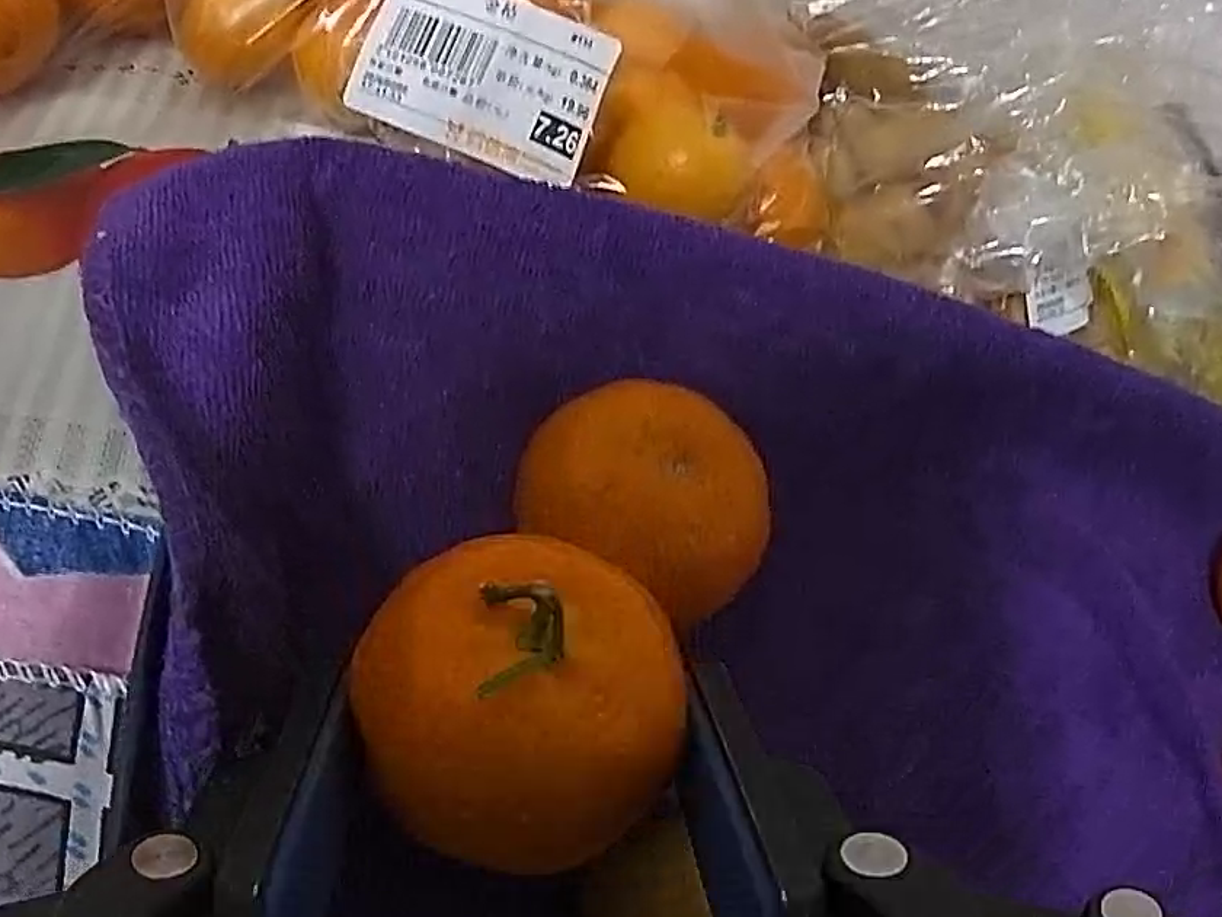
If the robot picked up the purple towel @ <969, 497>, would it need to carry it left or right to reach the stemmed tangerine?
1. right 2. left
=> 2. left
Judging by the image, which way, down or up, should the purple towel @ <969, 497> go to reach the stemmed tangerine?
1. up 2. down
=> 2. down
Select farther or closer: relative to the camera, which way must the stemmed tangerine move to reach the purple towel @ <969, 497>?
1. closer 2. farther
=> 2. farther
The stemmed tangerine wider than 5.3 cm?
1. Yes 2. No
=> 2. No
